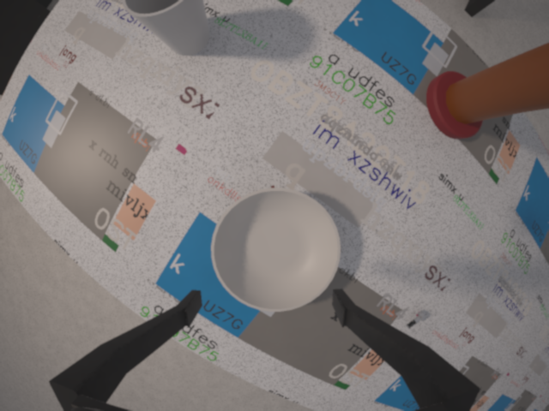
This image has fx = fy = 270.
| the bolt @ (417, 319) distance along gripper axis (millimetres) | 152 |
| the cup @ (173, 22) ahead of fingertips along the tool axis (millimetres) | 58 |
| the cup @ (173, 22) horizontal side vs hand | left |
